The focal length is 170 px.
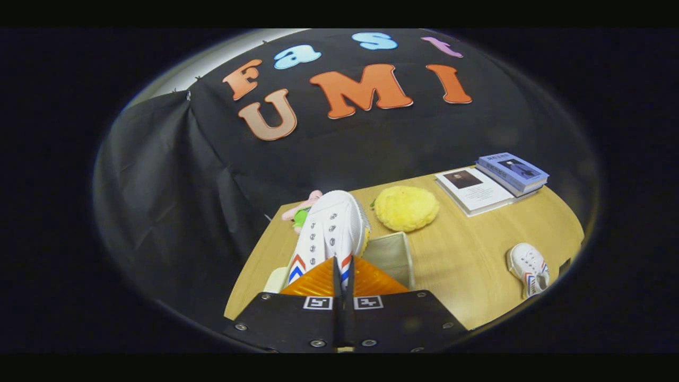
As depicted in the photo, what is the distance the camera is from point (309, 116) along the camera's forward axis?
66.3cm

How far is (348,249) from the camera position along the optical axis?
14.2 centimetres

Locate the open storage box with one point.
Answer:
(395, 254)

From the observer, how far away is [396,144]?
0.717 metres

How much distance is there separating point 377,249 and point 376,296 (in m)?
0.201

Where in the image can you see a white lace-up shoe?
[329,227]

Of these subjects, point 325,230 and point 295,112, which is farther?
point 295,112

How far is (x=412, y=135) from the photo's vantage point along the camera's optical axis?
0.679m

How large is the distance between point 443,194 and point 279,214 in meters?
0.651

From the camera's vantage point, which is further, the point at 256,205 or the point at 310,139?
the point at 256,205

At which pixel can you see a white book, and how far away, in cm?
(475,192), 43.0 cm

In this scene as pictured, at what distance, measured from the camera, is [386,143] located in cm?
71.9

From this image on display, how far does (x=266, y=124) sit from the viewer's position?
688mm

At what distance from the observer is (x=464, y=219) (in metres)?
0.394

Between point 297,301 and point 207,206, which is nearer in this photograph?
point 297,301

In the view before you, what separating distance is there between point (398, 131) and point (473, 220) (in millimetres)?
517

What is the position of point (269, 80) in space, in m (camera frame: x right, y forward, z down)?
(-0.326, 0.535, -0.590)

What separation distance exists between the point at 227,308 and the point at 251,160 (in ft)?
2.608

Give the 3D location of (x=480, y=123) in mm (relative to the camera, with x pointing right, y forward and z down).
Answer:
(667, 570, -418)

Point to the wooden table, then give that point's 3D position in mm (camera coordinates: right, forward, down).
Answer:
(467, 265), at (265, 279, 166)

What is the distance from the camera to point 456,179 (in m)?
0.527
